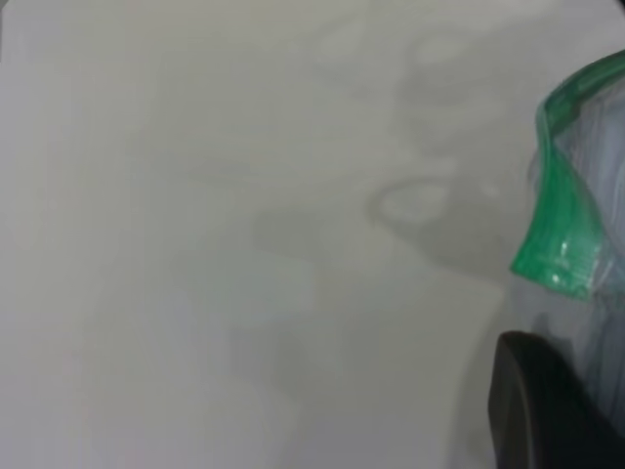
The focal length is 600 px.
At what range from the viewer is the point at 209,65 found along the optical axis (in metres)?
0.490

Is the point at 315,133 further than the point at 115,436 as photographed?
Yes

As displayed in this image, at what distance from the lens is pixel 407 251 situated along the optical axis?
36.5cm

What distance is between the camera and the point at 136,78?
0.495m

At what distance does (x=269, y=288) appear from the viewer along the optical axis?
37.1 cm

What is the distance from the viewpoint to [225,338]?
358 millimetres

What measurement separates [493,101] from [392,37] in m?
0.103

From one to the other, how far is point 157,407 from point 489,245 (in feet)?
0.701

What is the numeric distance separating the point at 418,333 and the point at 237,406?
10.8 centimetres

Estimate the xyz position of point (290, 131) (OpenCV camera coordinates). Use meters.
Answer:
(-0.021, -0.081, 0.437)

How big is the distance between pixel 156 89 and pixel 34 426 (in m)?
0.270

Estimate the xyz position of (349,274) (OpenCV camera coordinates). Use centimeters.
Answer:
(1.8, 2.0, 36.5)

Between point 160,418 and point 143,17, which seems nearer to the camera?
point 160,418

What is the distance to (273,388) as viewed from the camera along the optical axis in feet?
1.099

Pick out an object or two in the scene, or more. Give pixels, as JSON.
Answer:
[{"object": "green zipper", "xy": [561, 235]}]

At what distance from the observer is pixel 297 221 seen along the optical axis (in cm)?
39.4

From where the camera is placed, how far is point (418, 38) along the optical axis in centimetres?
46.0
